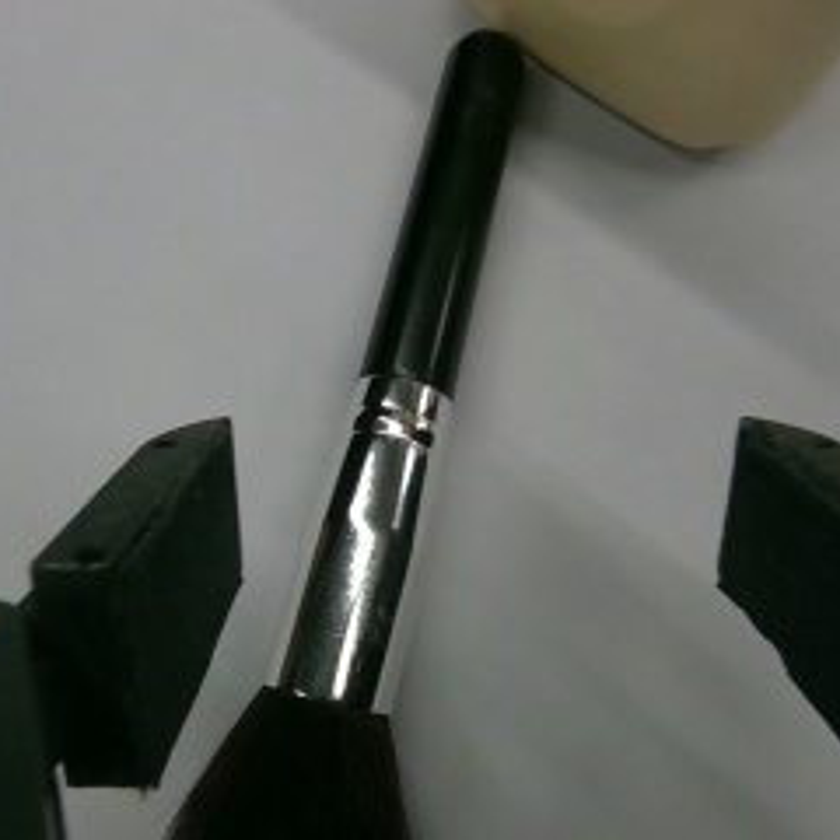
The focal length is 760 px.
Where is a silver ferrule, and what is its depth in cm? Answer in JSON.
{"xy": [348, 628], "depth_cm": 11.1}
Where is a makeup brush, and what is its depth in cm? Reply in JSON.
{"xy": [299, 778], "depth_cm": 10.2}
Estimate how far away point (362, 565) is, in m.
0.114
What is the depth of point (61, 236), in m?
0.148
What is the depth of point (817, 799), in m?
0.119
